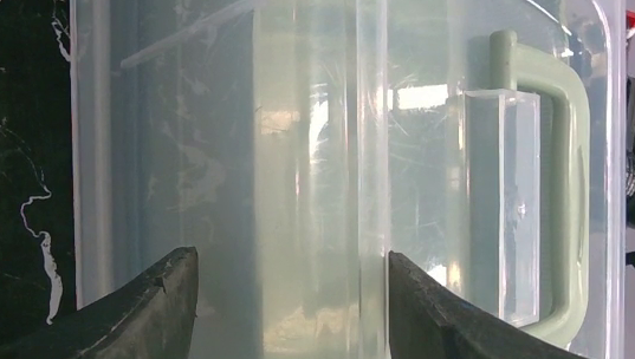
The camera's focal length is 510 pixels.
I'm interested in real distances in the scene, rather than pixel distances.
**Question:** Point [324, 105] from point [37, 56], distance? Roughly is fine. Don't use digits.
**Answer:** Twenty centimetres.

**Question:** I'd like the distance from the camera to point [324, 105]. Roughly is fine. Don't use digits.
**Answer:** Fifteen centimetres.

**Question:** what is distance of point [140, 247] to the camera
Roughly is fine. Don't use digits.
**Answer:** Eighteen centimetres.

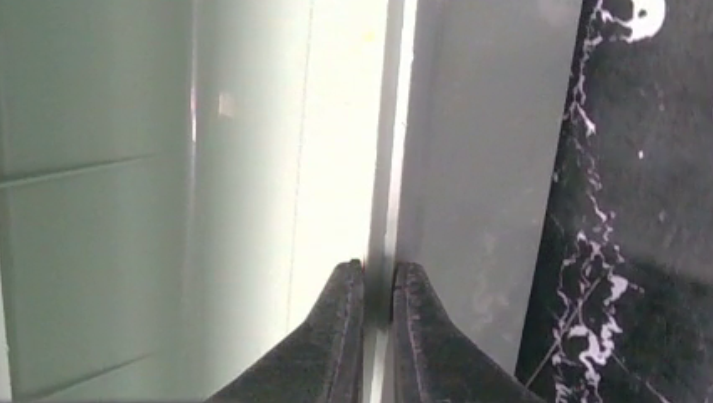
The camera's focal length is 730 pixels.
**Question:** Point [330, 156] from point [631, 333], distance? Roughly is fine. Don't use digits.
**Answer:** Thirteen centimetres.

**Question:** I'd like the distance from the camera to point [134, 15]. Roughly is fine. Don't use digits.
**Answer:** Twenty-nine centimetres.

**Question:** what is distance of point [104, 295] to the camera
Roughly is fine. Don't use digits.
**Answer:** Thirty-one centimetres.

